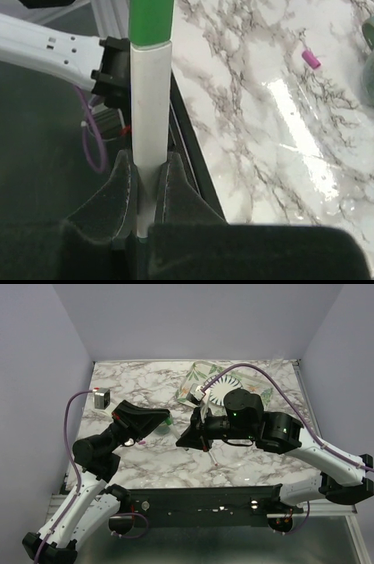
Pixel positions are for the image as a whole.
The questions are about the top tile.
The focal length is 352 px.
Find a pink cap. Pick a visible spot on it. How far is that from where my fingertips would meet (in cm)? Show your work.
Where the fingertips would meet: pixel (153, 160), depth ≈ 14.9 cm
Pink cap: pixel (312, 59), depth ≈ 52.1 cm
Forward = object depth - fingertip depth = 52.1 - 14.9 = 37.2 cm
Right of the fingertips ≈ 22.2 cm
Down from the fingertips ≈ -10.2 cm
Total distance = sqrt(forward^2 + right^2 + down^2) = sqrt(37.2^2 + 22.2^2 + (-10.2)^2) = 44.5 cm
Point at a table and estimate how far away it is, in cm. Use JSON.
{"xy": [264, 14], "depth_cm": 57.6}
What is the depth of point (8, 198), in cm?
61.6
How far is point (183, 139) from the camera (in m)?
0.55
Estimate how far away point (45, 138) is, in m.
0.63
